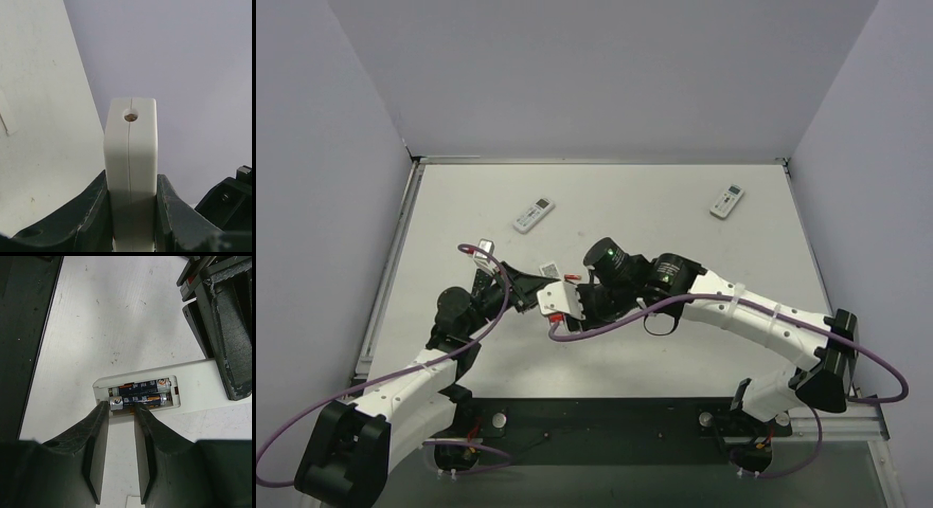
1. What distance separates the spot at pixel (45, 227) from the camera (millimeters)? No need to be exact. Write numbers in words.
Seventy-seven millimetres
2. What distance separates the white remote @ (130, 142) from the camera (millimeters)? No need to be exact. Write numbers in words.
One hundred millimetres
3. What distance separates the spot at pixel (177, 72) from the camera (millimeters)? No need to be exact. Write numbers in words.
Seven hundred eighty-nine millimetres
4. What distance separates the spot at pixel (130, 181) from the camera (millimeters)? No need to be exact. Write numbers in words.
One hundred seven millimetres
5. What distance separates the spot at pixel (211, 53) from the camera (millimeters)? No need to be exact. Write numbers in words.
Seven hundred sixty-five millimetres
